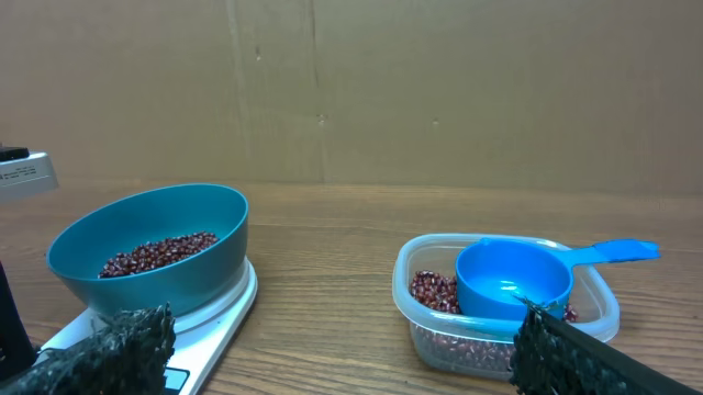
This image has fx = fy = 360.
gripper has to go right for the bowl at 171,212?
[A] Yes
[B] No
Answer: [B] No
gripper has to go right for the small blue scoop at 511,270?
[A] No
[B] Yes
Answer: [B] Yes
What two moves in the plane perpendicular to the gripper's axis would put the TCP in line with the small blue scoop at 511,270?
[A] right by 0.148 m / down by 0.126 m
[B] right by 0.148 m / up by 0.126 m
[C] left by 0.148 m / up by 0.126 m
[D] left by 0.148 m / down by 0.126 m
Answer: [A] right by 0.148 m / down by 0.126 m
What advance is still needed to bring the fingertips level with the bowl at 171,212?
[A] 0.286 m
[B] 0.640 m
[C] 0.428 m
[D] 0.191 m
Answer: [A] 0.286 m
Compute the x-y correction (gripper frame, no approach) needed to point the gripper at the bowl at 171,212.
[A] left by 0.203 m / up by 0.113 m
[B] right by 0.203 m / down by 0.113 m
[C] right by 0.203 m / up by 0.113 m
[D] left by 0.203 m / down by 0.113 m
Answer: [D] left by 0.203 m / down by 0.113 m
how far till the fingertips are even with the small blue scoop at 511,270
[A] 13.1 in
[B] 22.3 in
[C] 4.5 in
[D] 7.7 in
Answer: [D] 7.7 in
